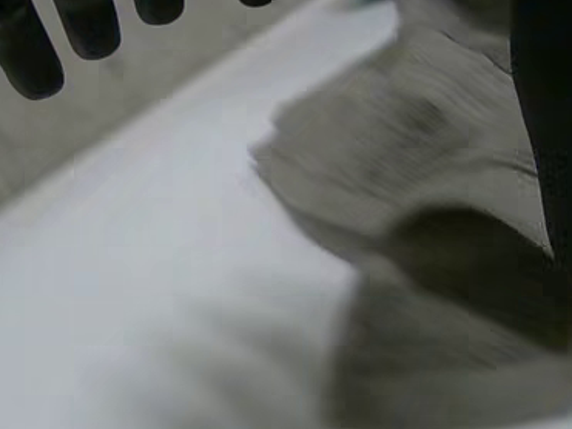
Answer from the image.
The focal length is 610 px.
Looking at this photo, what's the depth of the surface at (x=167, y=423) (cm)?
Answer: 22.7 cm
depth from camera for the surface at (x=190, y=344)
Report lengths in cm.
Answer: 26.5 cm
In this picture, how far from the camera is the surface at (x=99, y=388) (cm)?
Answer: 26.6 cm
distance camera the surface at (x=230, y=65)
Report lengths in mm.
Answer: 763 mm
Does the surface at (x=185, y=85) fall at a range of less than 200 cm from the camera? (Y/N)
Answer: Y
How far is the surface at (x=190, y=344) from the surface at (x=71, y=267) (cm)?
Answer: 17.6 cm
